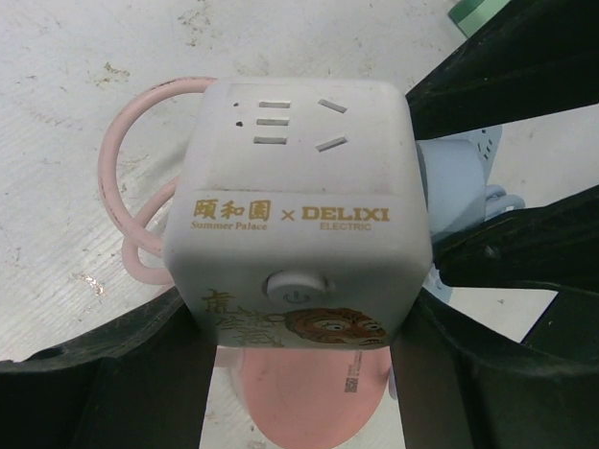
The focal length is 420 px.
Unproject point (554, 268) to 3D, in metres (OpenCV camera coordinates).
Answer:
(0.062, 0.011, 0.097)

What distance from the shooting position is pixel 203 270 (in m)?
0.08

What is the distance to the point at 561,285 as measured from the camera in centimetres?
10.1

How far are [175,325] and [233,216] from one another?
3.5 centimetres

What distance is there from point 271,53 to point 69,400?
11.14 inches

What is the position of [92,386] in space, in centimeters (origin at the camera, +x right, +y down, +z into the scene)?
(-3.3, 2.6, 6.6)

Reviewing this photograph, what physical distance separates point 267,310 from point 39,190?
0.22 metres

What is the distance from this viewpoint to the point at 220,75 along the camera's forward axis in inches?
11.39

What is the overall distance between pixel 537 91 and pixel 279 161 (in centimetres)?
8.4

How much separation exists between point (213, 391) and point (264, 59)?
0.23 m

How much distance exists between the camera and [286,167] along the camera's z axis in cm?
9.1

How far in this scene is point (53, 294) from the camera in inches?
9.78

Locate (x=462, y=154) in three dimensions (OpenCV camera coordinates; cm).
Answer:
(4.3, -1.9, 10.9)

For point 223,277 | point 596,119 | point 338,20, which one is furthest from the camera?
point 596,119

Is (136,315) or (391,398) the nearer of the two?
(136,315)

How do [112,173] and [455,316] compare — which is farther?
[112,173]

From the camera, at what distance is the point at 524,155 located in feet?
1.17

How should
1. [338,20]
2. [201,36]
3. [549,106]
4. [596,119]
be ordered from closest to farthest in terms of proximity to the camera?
[549,106] < [201,36] < [338,20] < [596,119]

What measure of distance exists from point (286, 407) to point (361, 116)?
20.1 cm

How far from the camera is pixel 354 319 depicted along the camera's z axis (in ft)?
0.33

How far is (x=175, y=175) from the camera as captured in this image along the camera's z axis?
0.27 meters

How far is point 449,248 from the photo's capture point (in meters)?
0.10

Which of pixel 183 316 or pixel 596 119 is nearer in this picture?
pixel 183 316
